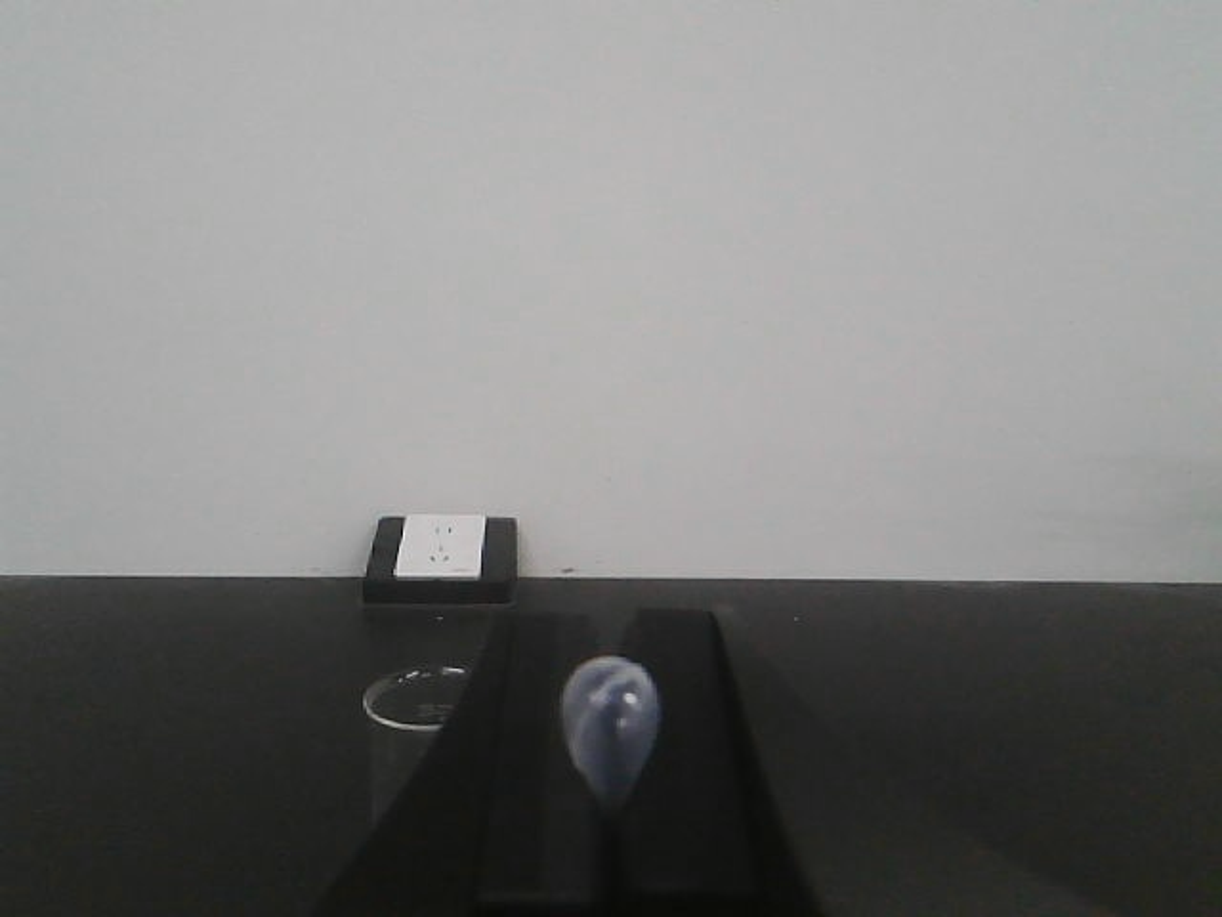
If the black benchtop is tapped gently on its left side as the camera sees it, so it shifts a bit, are the white wall socket and the black benchtop closer together or further apart afterwards? Return JSON.
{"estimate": "closer together"}
Would the black benchtop lead if the black benchtop and the white wall socket got reeled in toward the camera together? Return JSON.
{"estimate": "yes"}
Which sits closer to the frame's right border: the white wall socket or the black benchtop? Return JSON.
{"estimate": "the white wall socket"}
If a robot cleared objects in order of distance from the camera, nearest first, would the black benchtop be cleared before the white wall socket? Return JSON.
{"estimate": "yes"}
